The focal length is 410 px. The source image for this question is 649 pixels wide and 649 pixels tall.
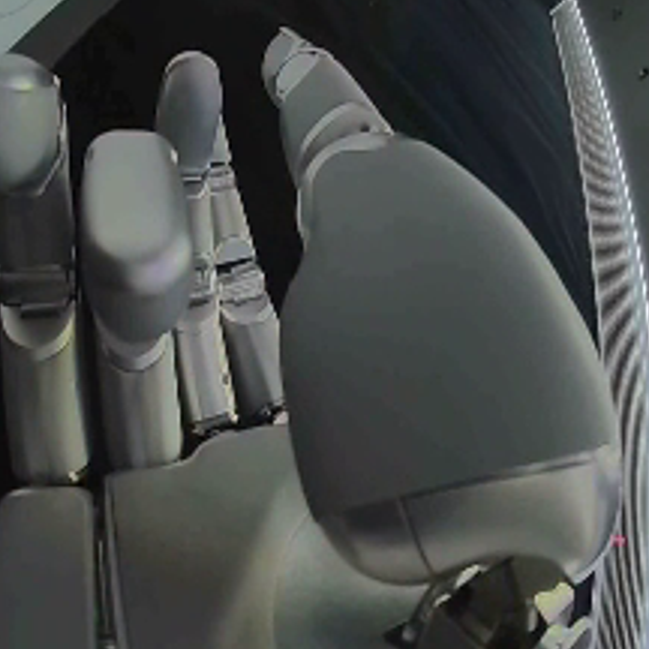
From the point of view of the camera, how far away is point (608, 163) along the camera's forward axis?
1883 millimetres

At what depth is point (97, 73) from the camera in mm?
289

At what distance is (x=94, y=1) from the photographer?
264 millimetres

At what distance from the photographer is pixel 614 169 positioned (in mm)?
1834

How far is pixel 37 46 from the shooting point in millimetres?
222

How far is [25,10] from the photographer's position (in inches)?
6.75
